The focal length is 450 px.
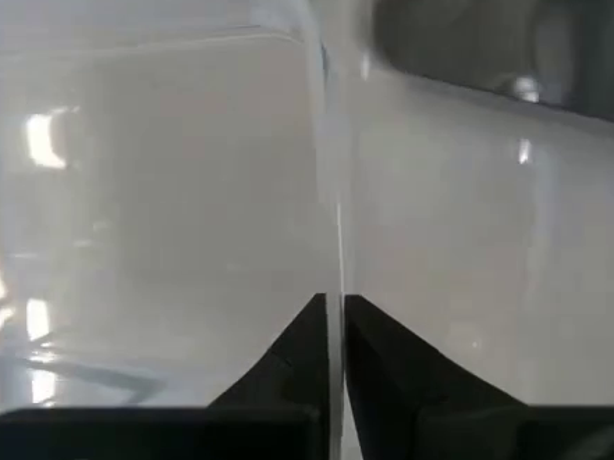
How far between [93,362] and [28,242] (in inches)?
3.57

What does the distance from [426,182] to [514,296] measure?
0.324ft

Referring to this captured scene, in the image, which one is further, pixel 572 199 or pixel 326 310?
pixel 572 199

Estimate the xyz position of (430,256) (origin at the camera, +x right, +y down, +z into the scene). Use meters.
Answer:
(0.088, 0.019, 0.324)

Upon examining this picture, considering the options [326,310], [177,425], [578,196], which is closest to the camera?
[177,425]

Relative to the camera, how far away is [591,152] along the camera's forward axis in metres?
0.287

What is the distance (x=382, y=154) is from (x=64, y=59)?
215mm

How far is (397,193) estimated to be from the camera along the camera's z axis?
0.326 m

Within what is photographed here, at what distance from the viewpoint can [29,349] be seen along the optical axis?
30.4cm

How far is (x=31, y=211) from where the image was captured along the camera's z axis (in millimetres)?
290

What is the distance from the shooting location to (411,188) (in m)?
0.323

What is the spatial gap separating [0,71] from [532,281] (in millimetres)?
373

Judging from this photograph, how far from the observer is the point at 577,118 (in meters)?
0.284

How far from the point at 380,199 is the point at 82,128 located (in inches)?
8.02

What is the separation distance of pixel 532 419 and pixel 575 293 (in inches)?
12.18

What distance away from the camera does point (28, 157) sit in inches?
11.20

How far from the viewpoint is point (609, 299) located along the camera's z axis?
0.293 m

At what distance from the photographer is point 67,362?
0.299 meters

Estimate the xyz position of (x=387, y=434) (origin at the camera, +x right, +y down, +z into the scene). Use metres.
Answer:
(0.013, 0.032, 0.071)

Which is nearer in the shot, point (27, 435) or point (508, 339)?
point (27, 435)

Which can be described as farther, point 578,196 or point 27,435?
point 578,196

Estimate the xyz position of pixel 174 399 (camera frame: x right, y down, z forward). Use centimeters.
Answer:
(-8.5, 10.9, 28.4)

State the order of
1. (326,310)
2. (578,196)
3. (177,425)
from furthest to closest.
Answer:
(578,196) > (326,310) > (177,425)
